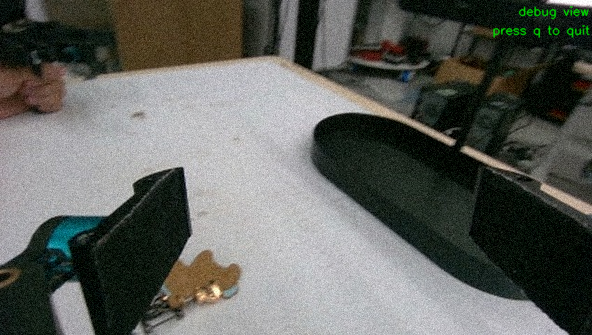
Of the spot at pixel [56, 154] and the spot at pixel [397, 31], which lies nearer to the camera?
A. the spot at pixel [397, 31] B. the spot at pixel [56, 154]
B
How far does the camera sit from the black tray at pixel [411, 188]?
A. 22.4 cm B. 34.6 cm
B
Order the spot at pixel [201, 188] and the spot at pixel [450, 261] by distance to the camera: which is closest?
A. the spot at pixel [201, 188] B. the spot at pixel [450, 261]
B
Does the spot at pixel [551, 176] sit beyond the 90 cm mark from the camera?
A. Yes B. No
A
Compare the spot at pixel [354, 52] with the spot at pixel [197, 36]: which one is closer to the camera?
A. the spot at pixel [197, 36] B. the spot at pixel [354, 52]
A
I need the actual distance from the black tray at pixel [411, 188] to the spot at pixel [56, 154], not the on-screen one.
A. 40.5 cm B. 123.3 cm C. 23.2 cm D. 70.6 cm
A
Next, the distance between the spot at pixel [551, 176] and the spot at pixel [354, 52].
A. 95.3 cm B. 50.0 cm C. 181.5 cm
C
